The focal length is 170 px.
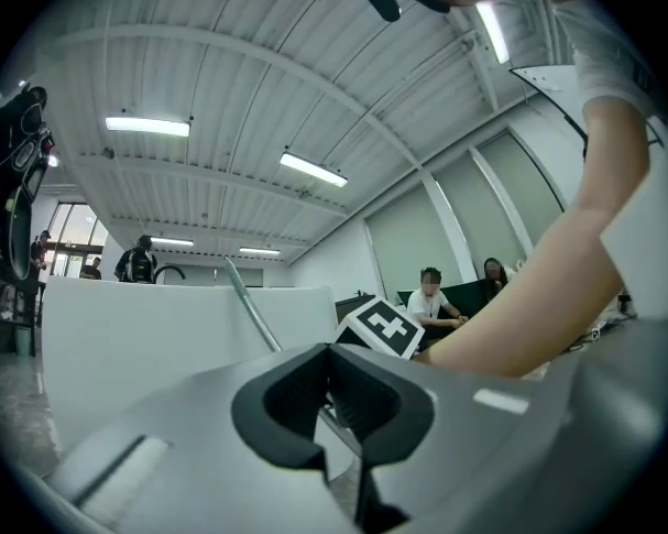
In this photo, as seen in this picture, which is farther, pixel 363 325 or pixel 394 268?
pixel 394 268

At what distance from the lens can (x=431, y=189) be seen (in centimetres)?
247.8

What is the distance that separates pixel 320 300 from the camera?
0.417 metres

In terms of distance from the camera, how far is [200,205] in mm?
2639

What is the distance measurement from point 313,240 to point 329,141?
2912mm

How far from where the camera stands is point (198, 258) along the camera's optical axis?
14.005ft

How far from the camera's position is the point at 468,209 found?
2145 mm

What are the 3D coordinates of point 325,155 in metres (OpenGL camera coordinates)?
(-0.130, 1.739, -2.306)

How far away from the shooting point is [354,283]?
12.258 ft

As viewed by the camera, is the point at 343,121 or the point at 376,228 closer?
the point at 343,121

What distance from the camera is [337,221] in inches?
157.76

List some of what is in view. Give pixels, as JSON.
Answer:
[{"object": "pole", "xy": [252, 311]}]

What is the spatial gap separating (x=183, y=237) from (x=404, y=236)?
5.067m

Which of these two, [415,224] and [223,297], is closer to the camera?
[223,297]

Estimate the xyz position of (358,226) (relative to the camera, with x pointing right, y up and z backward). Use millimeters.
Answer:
(555, 934, -3716)

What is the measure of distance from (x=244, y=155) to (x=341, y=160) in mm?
1507

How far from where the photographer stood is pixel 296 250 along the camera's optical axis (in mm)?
5164

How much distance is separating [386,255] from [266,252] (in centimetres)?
325.7
